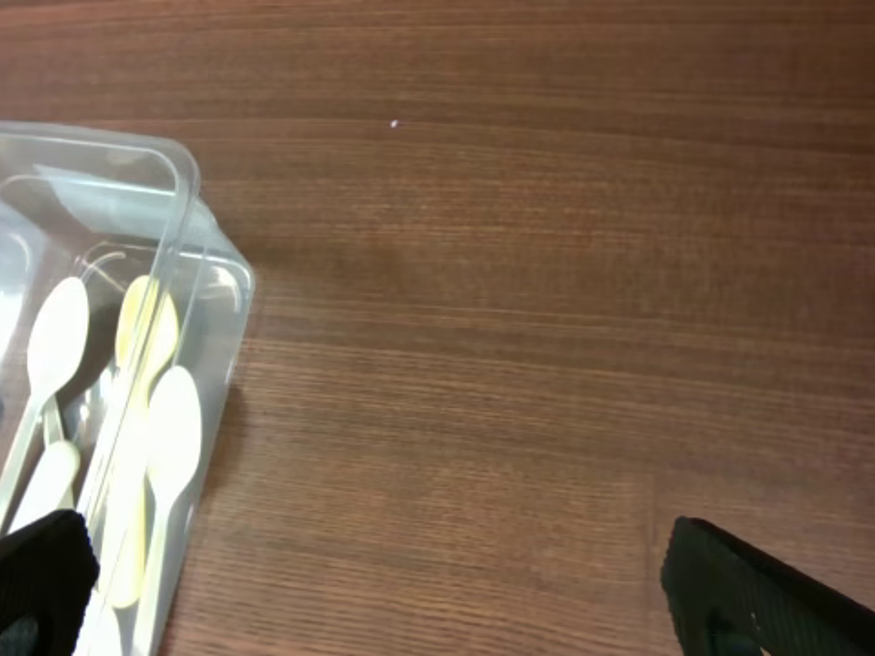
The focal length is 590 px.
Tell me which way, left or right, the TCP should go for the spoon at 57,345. left
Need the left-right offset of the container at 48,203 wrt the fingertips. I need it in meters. left 0.168 meters
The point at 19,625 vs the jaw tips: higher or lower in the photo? lower
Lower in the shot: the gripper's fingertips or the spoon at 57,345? the gripper's fingertips
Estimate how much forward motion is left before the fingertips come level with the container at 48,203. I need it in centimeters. approx. 22.3 centimeters
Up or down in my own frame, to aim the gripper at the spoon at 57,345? down
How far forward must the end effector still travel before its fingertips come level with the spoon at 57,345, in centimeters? approx. 19.9 centimeters
